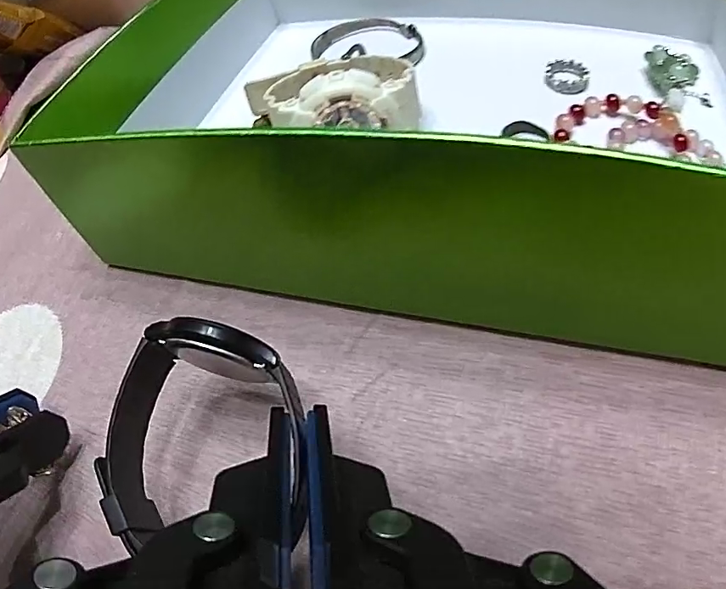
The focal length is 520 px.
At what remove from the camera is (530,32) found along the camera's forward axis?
249 mm

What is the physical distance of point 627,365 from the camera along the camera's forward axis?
14.3 cm

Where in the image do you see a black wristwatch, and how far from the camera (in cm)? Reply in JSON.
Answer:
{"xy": [190, 401], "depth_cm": 16.4}

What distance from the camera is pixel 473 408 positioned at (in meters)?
0.146

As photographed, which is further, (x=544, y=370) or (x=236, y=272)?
(x=236, y=272)

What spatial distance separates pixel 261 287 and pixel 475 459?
93 millimetres

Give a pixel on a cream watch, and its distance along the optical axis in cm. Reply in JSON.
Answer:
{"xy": [343, 99], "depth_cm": 17.8}

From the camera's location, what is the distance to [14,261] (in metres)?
0.229

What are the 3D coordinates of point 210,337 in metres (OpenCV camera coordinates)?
(-0.038, 0.011, 0.127)

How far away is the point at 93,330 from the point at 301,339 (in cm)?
9.0

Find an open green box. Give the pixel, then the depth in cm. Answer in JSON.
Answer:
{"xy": [479, 239], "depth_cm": 12.4}

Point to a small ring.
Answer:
[568, 78]

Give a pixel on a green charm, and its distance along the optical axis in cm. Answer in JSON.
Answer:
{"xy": [674, 70], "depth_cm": 20.2}

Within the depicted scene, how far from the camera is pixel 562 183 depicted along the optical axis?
0.100m

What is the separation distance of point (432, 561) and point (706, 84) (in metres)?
0.253

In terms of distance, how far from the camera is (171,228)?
16.5cm

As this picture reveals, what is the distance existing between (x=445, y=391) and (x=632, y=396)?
57mm

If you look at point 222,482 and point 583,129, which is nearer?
point 222,482

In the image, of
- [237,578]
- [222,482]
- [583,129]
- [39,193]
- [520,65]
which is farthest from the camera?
[39,193]

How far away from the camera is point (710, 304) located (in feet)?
0.370

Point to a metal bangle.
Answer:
[368,36]

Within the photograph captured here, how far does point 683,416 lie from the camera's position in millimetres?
130

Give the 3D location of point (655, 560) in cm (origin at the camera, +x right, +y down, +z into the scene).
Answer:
(7.9, 6.9, 10.9)
